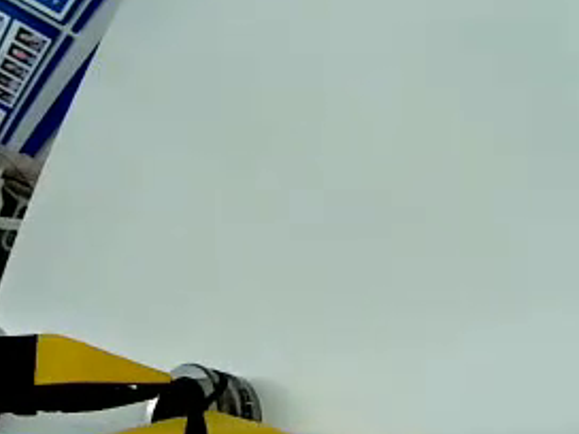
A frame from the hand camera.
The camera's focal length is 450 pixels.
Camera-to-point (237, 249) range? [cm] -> ~18.7 cm.
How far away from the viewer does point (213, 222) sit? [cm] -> ~20.9 cm.
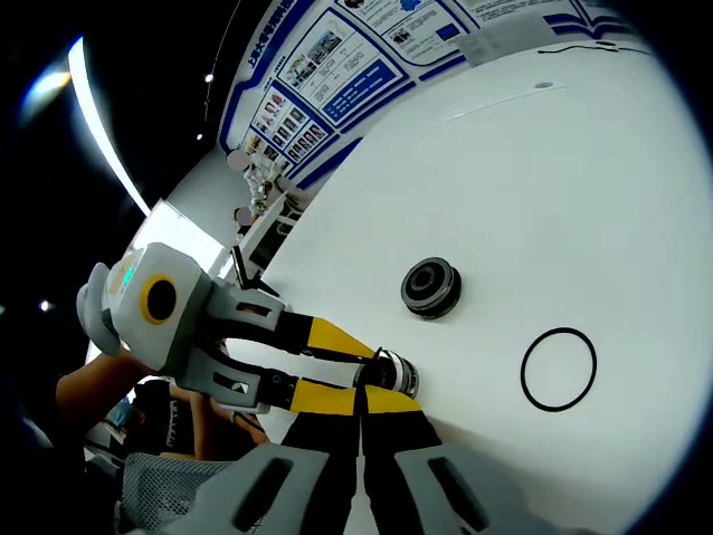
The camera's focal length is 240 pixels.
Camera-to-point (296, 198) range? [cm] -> ~219.7 cm.
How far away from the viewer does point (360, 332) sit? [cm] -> ~20.5 cm.
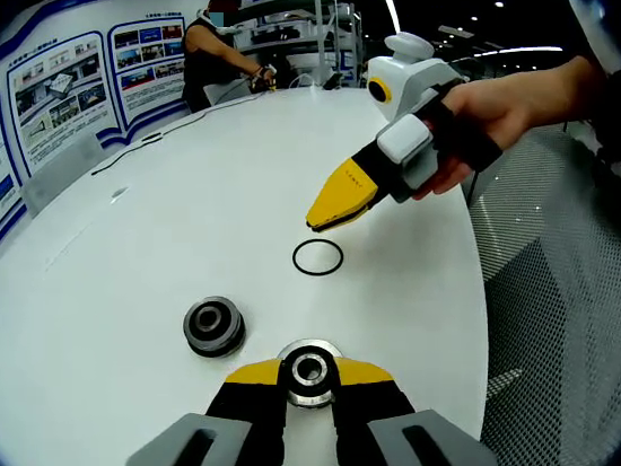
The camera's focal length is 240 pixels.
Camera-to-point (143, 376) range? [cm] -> ~12.1 cm.
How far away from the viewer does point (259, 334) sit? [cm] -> ~15.3 cm.
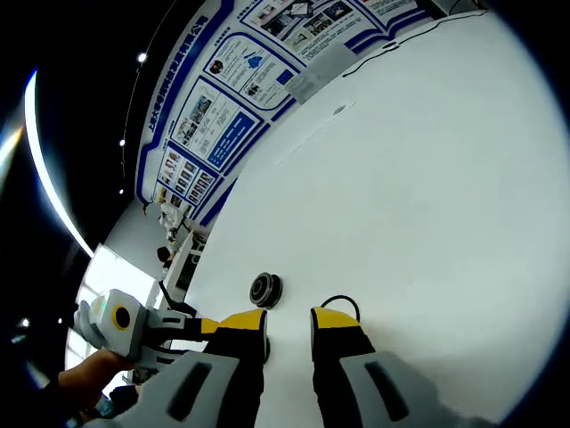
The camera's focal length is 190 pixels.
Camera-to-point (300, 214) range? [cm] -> ~27.2 cm.
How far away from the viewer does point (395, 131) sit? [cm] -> ~19.5 cm.
